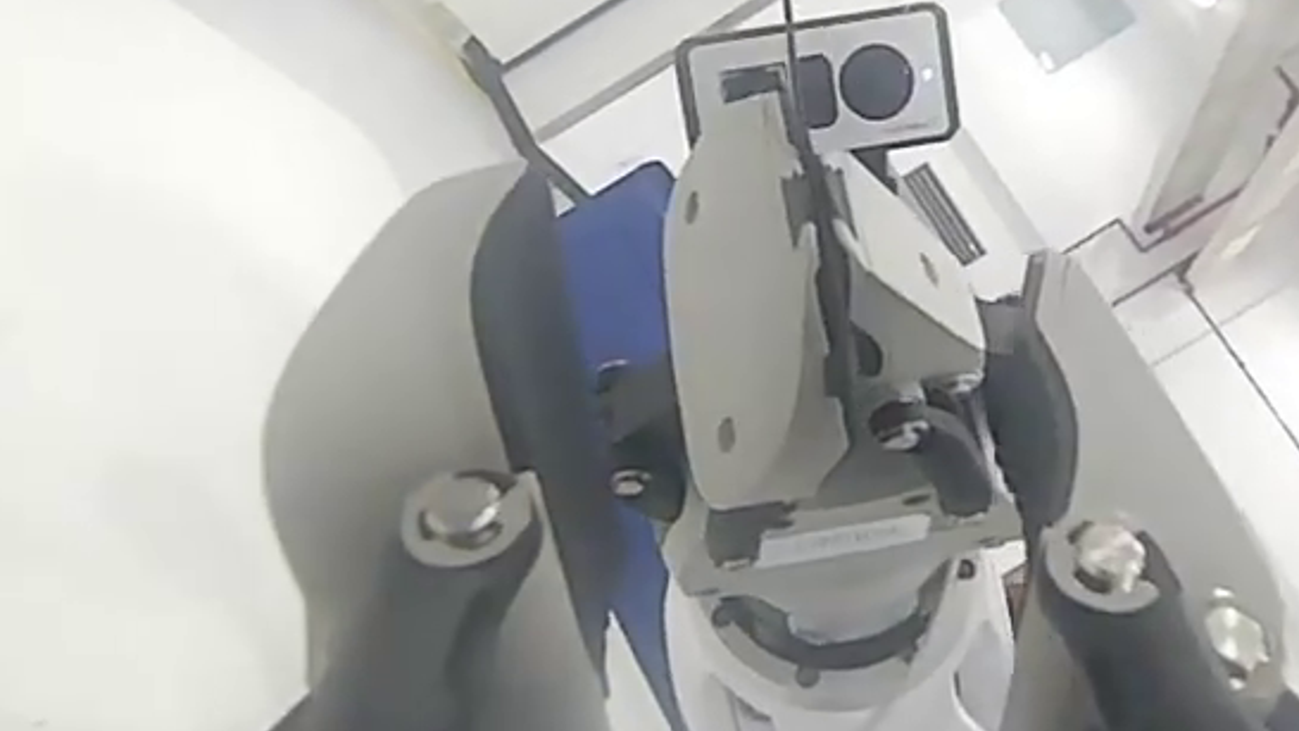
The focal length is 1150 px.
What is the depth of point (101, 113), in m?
0.452
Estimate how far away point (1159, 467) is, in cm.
10.1
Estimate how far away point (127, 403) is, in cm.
36.7
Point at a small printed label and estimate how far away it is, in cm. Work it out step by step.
Pixel: (910, 525)
Edges: (758, 552), (932, 525)
Span in pixels = √((932 - 758)² + (552 - 525)²) = 176 px
Actual span ≈ 3.4 cm
Distance = focal length × actual span / span in pixels = 1150 × 3.4 / 176 = 22.2 cm
